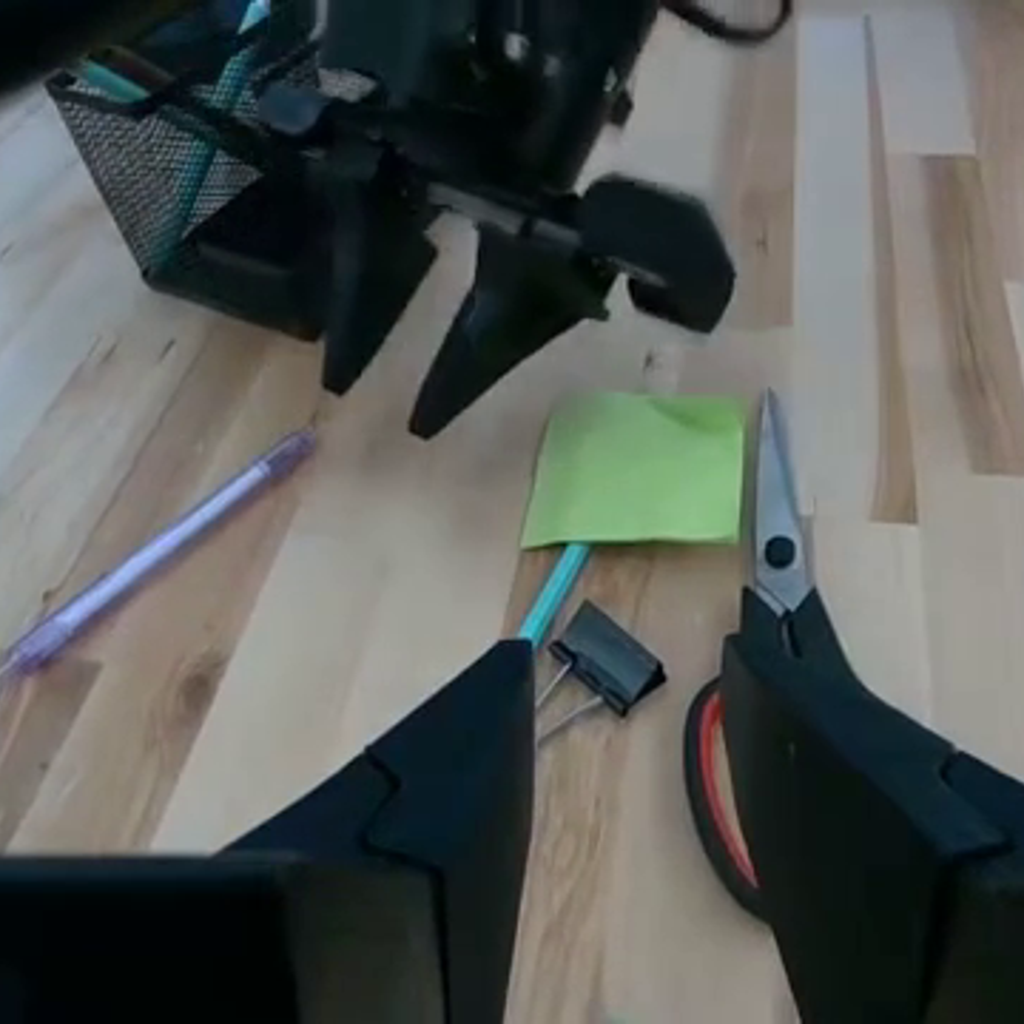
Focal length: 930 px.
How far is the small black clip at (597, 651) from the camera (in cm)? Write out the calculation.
True span: about 3.2 cm
Opposite edges: (569, 626), (646, 694)
Span in the image = sqrt((646 - 569)^2 + (694 - 626)^2) = 103 px
Depth = focal length * true span / span in the image = 930 * 3.2 / 103 = 28.9 cm
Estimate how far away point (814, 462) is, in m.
0.339
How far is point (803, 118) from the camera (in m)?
0.491
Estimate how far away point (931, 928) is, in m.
0.060
